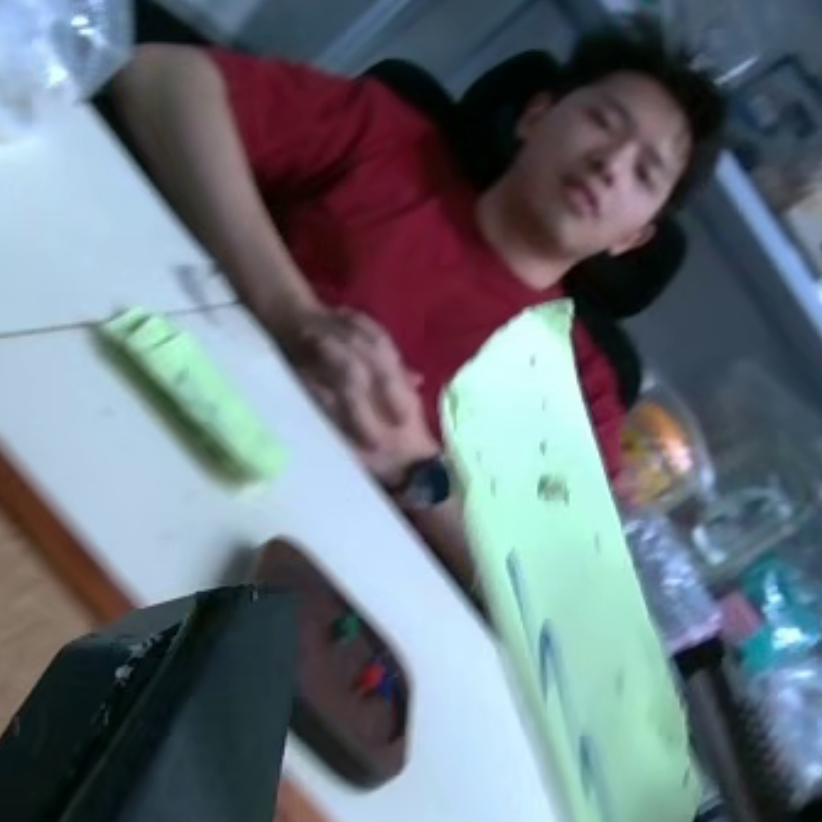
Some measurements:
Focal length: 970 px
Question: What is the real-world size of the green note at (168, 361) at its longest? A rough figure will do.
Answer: I'd guess 0.09 m.

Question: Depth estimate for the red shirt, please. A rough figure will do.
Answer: Depth: 0.89 m.

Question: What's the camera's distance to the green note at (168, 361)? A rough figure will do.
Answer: Close to 0.44 m.

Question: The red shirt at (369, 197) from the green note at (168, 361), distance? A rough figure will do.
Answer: Around 0.51 m.

